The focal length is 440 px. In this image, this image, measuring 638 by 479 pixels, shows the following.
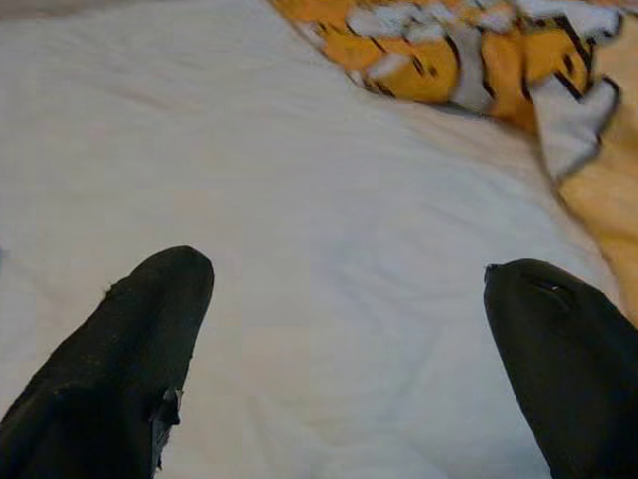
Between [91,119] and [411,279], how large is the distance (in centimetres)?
43.5

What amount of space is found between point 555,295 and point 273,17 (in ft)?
2.898

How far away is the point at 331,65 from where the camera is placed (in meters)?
0.660

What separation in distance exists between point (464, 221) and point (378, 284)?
113mm

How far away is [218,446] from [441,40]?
19.88 inches

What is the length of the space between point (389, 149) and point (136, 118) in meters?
0.309

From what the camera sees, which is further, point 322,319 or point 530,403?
point 322,319

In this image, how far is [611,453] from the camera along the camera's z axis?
0.063m

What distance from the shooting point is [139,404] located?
0.214 ft

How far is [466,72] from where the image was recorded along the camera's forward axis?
51.9 cm

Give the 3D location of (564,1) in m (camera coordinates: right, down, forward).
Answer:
(0.250, -0.242, 0.450)

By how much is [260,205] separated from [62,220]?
176 millimetres

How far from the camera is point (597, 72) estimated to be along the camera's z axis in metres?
0.409

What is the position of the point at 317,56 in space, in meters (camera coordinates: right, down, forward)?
(-0.003, -0.287, 0.691)

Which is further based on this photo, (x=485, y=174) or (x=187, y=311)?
(x=485, y=174)

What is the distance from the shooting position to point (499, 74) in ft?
1.603

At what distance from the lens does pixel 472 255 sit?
363 mm

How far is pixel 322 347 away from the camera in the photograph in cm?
29.8

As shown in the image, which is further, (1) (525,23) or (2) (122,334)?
(1) (525,23)

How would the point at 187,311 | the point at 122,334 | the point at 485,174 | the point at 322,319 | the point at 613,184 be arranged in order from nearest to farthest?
the point at 122,334, the point at 187,311, the point at 322,319, the point at 613,184, the point at 485,174

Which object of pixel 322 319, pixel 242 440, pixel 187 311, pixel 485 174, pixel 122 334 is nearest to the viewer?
pixel 122 334

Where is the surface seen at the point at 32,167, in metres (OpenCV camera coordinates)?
(-0.297, -0.074, 0.451)

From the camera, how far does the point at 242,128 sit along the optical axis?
0.519 m
